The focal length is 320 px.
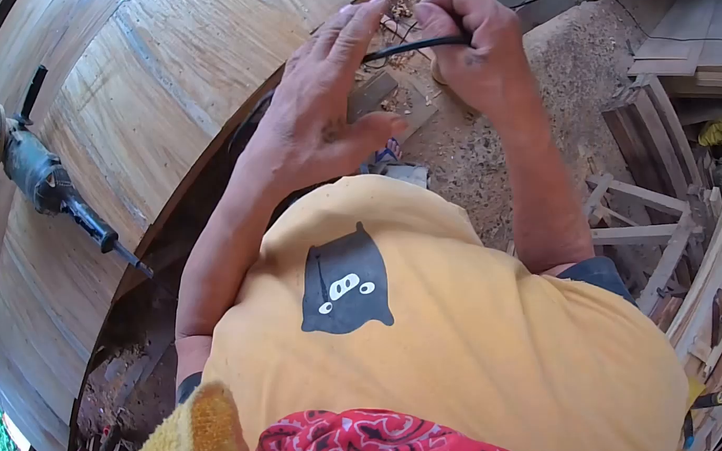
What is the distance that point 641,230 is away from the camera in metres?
0.993

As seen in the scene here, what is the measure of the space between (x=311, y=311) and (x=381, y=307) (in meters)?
0.058

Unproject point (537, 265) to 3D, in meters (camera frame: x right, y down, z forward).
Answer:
(0.198, 0.048, 0.325)

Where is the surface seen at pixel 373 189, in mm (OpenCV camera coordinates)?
(14, -41, 361)

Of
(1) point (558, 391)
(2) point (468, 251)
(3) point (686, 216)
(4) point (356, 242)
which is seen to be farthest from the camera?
(3) point (686, 216)

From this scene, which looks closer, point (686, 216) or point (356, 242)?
point (356, 242)

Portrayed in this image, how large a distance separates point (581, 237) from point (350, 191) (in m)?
0.262

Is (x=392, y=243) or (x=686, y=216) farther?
(x=686, y=216)

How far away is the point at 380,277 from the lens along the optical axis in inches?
9.08

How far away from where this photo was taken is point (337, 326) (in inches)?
8.33

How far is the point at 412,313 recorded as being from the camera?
7.56 inches

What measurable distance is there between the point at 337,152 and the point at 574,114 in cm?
169.1

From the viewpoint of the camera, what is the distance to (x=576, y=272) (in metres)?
0.255

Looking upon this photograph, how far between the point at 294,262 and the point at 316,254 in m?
0.025

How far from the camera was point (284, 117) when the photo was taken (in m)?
0.226

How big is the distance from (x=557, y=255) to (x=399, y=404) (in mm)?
250

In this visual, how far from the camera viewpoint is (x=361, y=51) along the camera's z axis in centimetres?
21.0

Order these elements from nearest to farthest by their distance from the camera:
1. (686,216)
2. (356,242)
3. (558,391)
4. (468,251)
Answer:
(558,391) < (468,251) < (356,242) < (686,216)

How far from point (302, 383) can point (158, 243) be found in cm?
82.5

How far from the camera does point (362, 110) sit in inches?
51.58

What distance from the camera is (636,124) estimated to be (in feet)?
3.860

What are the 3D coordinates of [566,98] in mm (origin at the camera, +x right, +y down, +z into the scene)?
(1062, -675, 1354)
